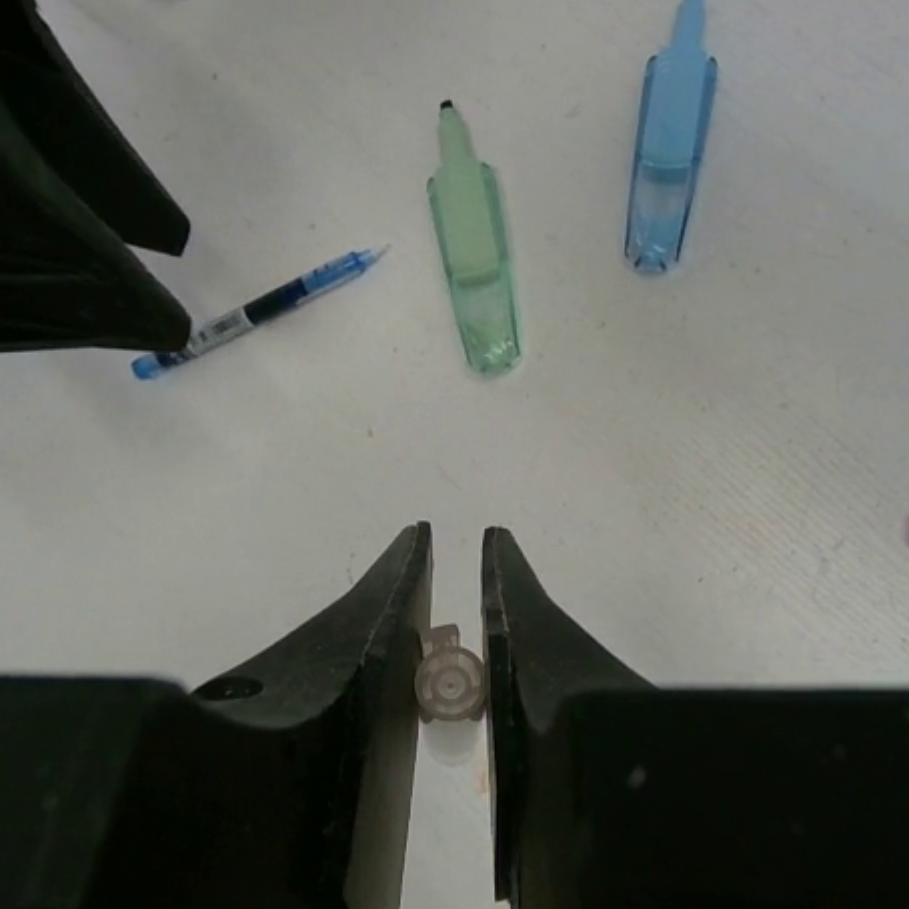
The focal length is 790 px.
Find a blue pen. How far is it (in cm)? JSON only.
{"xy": [271, 307], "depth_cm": 33.0}
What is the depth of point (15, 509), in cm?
34.9
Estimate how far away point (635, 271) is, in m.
0.295
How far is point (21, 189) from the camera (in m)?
0.195
